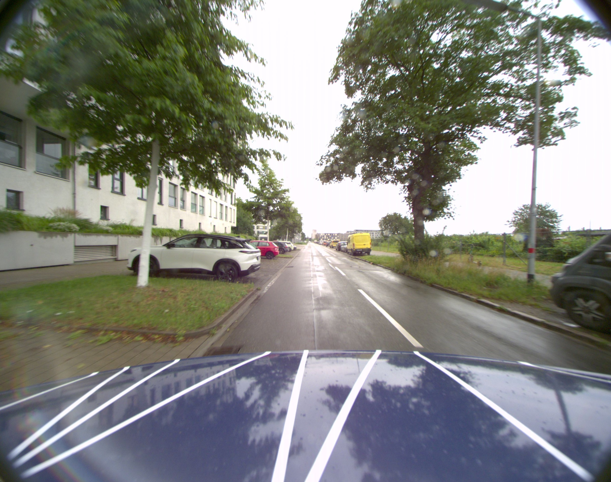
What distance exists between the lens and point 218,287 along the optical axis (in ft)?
22.0

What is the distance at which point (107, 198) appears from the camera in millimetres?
13673

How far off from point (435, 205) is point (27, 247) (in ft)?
54.3

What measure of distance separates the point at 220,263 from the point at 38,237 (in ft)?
23.0

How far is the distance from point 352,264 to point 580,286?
10.4 metres

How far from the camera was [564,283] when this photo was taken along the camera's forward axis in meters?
4.17

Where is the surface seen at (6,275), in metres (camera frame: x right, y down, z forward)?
(-9.91, 1.07, 7.08)

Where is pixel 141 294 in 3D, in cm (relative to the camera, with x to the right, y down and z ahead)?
(-397, 122, 515)

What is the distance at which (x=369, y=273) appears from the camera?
10.5 metres

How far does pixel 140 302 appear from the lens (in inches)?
187

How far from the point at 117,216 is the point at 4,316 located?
13.4m

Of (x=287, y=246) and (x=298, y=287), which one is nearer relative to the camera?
(x=298, y=287)

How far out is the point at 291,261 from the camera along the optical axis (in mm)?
17271

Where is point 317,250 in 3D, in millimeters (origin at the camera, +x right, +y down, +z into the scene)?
(1423, 989, 28606)

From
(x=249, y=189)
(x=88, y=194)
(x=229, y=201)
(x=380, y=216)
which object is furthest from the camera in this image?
(x=380, y=216)

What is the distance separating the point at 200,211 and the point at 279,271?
1909cm

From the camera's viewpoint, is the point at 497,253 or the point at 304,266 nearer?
the point at 304,266

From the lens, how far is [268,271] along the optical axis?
11.6 metres

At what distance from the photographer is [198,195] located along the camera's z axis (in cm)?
2479

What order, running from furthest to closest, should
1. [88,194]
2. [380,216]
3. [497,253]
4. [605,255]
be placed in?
[380,216] → [497,253] → [88,194] → [605,255]

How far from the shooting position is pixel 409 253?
1101 centimetres

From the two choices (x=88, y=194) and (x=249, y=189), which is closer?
(x=249, y=189)

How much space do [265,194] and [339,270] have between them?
12592mm
